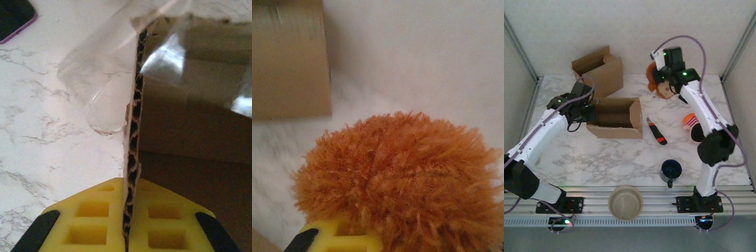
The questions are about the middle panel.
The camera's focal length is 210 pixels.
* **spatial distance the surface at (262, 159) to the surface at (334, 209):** 0.375 metres.
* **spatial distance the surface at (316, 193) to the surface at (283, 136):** 0.375 metres.
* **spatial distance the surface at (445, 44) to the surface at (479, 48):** 0.050 metres.
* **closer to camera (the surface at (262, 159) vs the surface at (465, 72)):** The surface at (465, 72).
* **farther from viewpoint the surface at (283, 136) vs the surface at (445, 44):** The surface at (283, 136).
